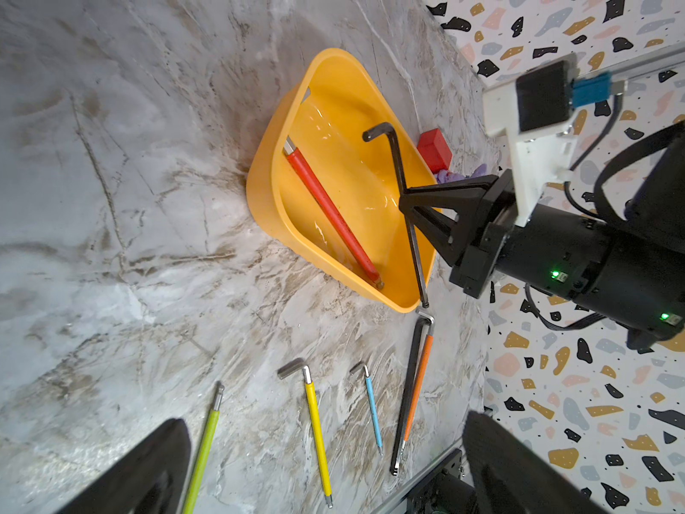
[request] How far in the gripper's pointing direction does the red block @ (433, 147) lie beyond the fingertips?
[reply] 39.3 centimeters.
[request] By how much, and which way, is the red block @ (433, 147) off to the side of the gripper?
[reply] Right: 15.6 centimeters.
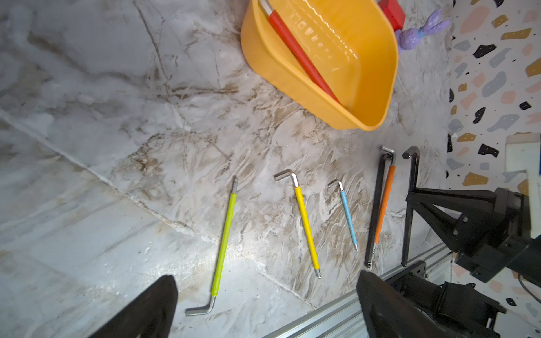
[request] How far in the gripper's pointing direction does the lime-green-sleeved hex key @ (203, 310) lie beyond the fingertips?
[reply] 7.7 centimeters.
[request] By how much, and which way, is the lime-green-sleeved hex key @ (203, 310) off to the side of the gripper?
[reply] Left: 7.8 centimeters.
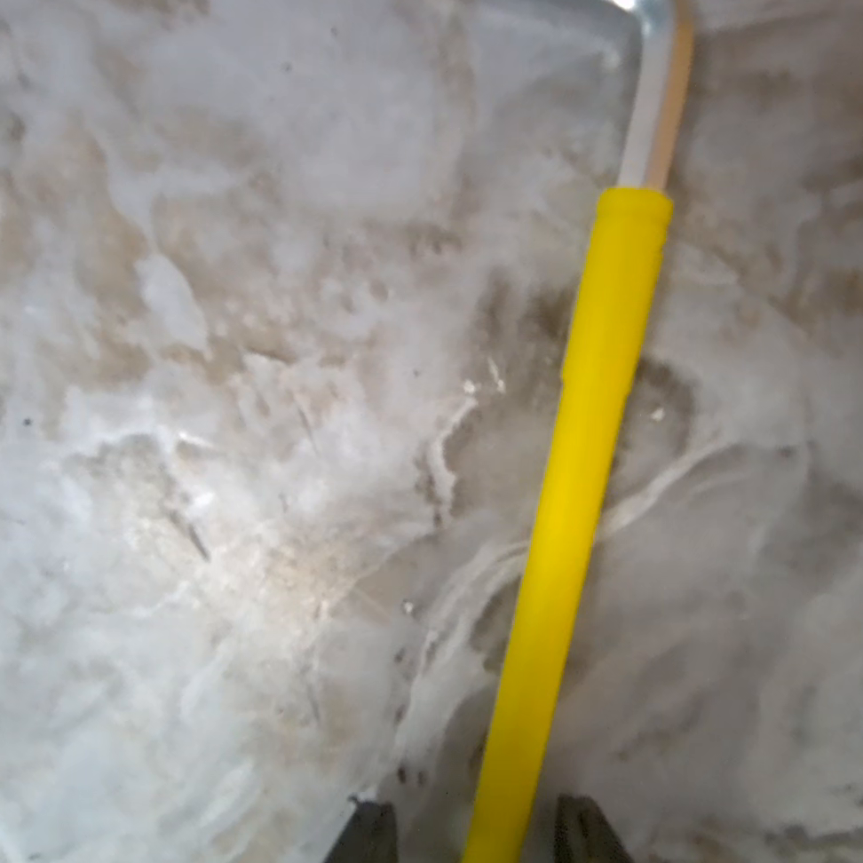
[request] How far in the gripper's pointing direction does the yellow hex key @ (623, 258) lie beyond the fingertips?
[reply] 1.7 centimeters.
[request] By how much, and which way, is the yellow hex key @ (623, 258) off to the side of the gripper?
[reply] Right: 1.7 centimeters.
